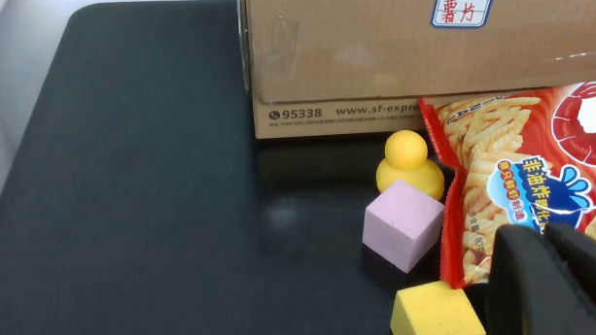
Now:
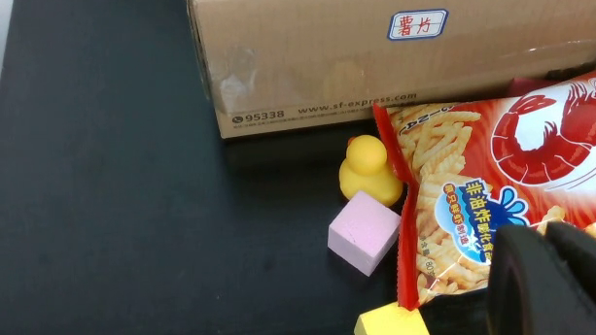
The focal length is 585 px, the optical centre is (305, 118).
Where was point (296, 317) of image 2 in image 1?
[325, 305]
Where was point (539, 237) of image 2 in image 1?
on the gripper
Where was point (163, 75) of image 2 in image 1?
[202, 85]
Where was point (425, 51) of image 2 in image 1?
[468, 46]
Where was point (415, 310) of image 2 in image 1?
[460, 290]
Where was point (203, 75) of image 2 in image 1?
[245, 55]
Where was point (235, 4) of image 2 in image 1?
out of view
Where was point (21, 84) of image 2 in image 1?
[64, 86]
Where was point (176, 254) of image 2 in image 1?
[200, 238]
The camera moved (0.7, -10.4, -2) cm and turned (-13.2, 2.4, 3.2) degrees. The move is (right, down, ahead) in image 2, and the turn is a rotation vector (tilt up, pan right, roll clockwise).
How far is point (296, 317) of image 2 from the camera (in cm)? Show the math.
Match in image 1: (325, 305)
Lens distortion: small
Without the rotation = (325, 305) rotated by (13.2, -2.4, -3.2) degrees = (306, 164)
Shift in y = 164 - 317 = -153 px
Pixels from centre = 164 - 118 = 46 px
Depth = (focal length · move down - pixels from centre · move ahead) / shift = (585 · (-10.4) - 46 · (-2)) / (-153) = (-6084 - (-92)) / (-153) = -5992 / (-153) = 39.2 cm
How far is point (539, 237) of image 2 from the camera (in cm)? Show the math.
Match in image 1: it moves with the camera, so can't triangulate
Depth by eye ≈ 10.2 cm
